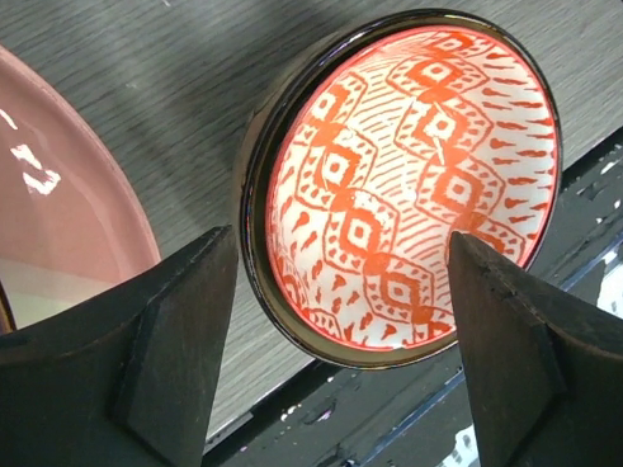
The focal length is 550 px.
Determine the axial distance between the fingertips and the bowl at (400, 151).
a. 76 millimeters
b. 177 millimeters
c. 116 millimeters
a. 76 millimeters
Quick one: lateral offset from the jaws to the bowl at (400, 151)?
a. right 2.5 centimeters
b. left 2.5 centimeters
a. right 2.5 centimeters
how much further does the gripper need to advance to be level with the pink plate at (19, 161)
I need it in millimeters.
13 millimeters
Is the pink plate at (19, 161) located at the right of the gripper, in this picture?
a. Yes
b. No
b. No
